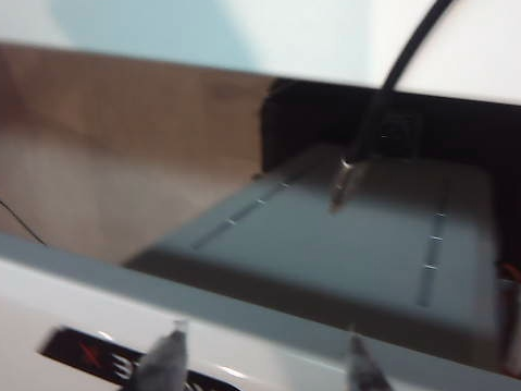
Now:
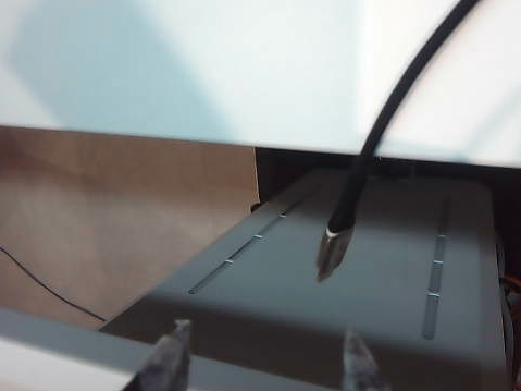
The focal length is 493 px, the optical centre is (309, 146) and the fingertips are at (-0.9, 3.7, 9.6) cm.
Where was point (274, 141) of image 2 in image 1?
[298, 71]
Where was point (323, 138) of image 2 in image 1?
[343, 73]
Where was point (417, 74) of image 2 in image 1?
[435, 19]
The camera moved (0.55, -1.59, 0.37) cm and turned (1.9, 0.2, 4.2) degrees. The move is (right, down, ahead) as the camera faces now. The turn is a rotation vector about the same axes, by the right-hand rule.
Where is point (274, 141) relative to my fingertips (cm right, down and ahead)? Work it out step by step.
In image 1: (298, 71)
Lens distortion: small
Without the rotation = (298, 71) rotated by (-1.9, -0.2, -4.2) degrees = (291, 89)
Shift in y = 89 - 141 = -52 px
Pixels from centre = 89 - 146 = -57 px
Depth = (focal length * move down - pixels from centre * move ahead) / shift = (493 * (-1.59) - (-57) * 0.37) / (-52) = (-783.87 - (-21.09)) / (-52) = -762.78 / (-52) = 14.7 cm
Right of the camera = (x - centre x) * depth / focal length = (274 - 309) * 14.7 / 493 = -1.0 cm
Down from the camera = (y - centre y) * depth / focal length = (141 - 146) * 14.7 / 493 = -0.1 cm
Offset = (right, down, depth) - fingertips = (-1.0, -0.1, 14.7) - (-0.9, 3.7, 9.6) = (-0.1, -3.8, 5.1) cm
Would closing now pinch that exact spot? no
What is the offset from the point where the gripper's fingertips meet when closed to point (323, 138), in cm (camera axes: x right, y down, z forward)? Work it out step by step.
In image 1: (343, 73)
Lens distortion: small
Without the rotation = (343, 73) rotated by (-1.9, -0.2, -4.2) degrees = (336, 87)
Shift in y = 87 - 138 = -51 px
Pixels from centre = 87 - 146 = -59 px
Depth = (focal length * move down - pixels from centre * move ahead) / shift = (493 * (-1.59) - (-59) * 0.37) / (-51) = (-783.87 - (-21.83)) / (-51) = -762.04 / (-51) = 14.9 cm
Right of the camera = (x - centre x) * depth / focal length = (323 - 309) * 14.9 / 493 = 0.4 cm
Down from the camera = (y - centre y) * depth / focal length = (138 - 146) * 14.9 / 493 = -0.2 cm
Offset = (right, down, depth) - fingertips = (0.4, -0.2, 14.9) - (-0.9, 3.7, 9.6) = (1.3, -3.9, 5.3) cm
Would closing now pinch that exact spot? no
